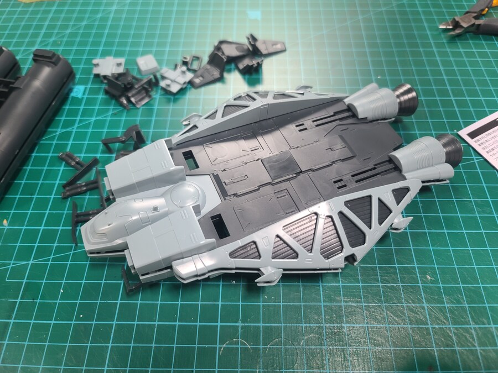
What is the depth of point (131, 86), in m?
0.241
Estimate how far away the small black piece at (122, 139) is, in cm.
22.1
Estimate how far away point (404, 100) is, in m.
0.218
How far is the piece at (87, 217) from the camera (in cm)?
19.6
